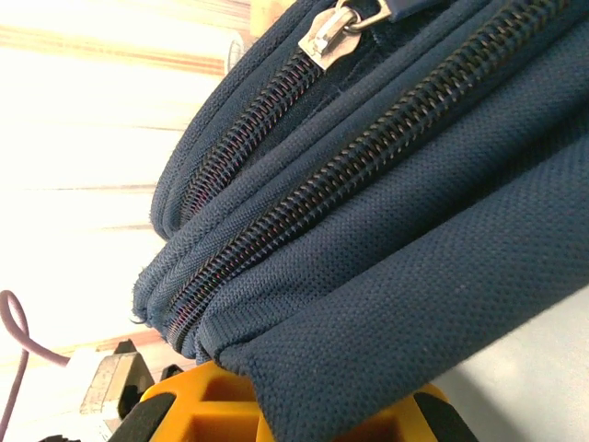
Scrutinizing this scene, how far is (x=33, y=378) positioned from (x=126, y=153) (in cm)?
43.1

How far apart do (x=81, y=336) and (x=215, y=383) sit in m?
0.718

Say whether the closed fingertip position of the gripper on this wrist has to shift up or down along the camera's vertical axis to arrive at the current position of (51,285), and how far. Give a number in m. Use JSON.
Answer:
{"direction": "down", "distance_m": 0.081}

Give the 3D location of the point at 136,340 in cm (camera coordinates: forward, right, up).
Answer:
(70.6, -30.5, -23.8)

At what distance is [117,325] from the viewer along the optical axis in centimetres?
68.4

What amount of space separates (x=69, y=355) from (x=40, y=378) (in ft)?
0.192

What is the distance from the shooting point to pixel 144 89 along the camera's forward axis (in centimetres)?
62.8

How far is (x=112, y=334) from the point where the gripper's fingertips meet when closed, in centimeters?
70.6

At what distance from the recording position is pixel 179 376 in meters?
0.068

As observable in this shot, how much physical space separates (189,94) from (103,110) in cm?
14.8

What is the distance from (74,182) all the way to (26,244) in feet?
0.409

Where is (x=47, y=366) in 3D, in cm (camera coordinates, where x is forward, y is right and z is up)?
(64.3, -43.8, -26.3)

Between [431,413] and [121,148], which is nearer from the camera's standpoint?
[431,413]

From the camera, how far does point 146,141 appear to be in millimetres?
646

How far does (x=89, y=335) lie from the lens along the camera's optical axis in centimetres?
66.3

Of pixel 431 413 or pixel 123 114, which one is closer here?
pixel 431 413

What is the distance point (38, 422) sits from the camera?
2.144ft

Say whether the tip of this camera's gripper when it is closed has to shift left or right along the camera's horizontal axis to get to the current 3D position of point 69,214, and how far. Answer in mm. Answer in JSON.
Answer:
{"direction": "left", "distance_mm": 378}

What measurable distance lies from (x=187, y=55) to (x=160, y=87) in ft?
0.248

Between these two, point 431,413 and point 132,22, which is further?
point 132,22

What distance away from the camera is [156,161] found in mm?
661

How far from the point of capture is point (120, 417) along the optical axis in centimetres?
20.4

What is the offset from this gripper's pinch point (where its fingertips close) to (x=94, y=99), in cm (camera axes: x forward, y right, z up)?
(50.1, -32.8, 23.0)

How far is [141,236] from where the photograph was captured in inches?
26.51

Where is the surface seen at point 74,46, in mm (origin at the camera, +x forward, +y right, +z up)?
(565, -344, 271)
